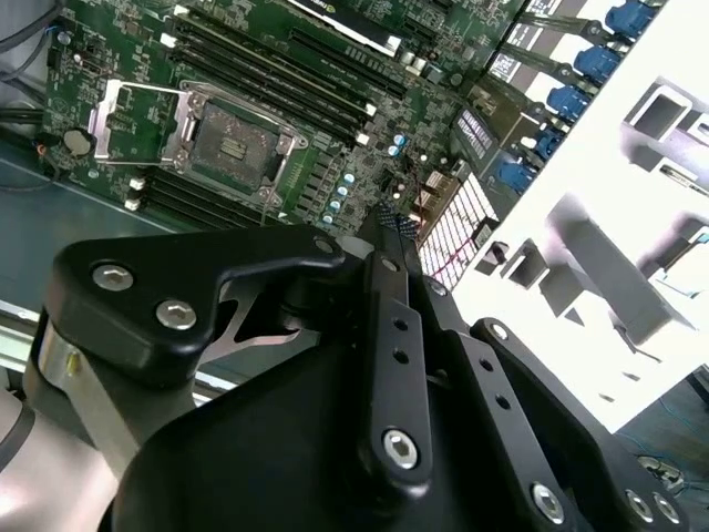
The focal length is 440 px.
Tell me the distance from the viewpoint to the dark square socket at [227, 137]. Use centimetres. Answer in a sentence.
Along the camera's viewing axis, the dark square socket at [227, 137] is 34.0 cm out.

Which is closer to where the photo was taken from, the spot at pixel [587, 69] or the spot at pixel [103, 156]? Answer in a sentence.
Between the spot at pixel [587, 69] and the spot at pixel [103, 156], the lens is nearest to the spot at pixel [587, 69].

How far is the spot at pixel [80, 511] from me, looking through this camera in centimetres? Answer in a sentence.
From the viewpoint of this photo, the spot at pixel [80, 511] is 38.0 cm away.

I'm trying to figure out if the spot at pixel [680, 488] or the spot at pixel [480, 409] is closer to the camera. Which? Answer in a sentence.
Comparing the spot at pixel [680, 488] with the spot at pixel [480, 409], the nearer to the camera is the spot at pixel [480, 409].

